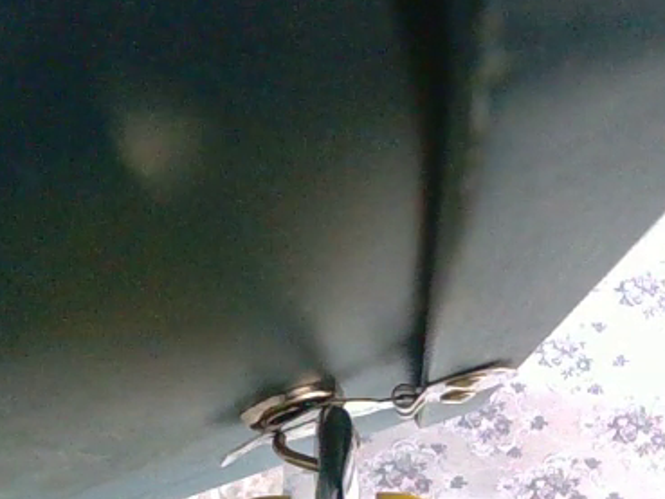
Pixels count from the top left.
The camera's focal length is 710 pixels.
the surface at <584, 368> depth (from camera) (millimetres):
608
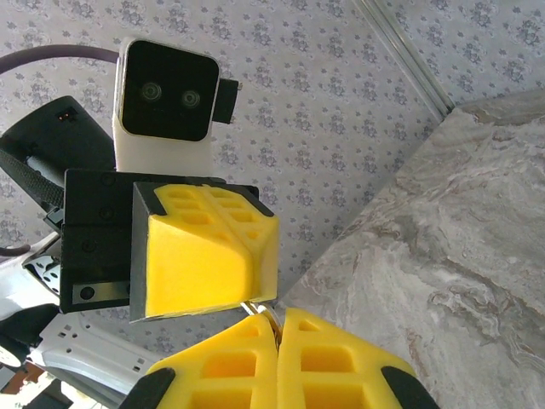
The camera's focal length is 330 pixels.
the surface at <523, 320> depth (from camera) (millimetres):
344
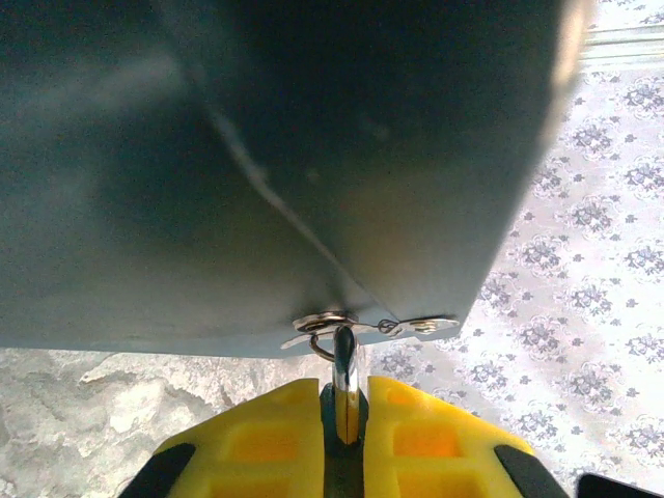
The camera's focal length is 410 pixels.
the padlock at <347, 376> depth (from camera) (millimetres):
79
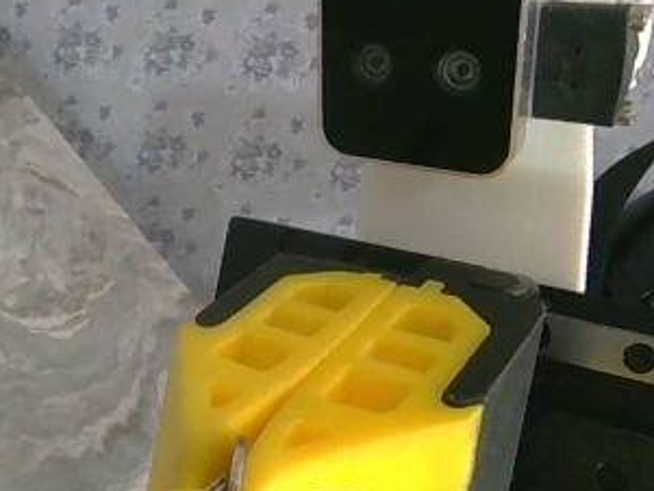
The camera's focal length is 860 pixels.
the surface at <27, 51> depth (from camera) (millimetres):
736
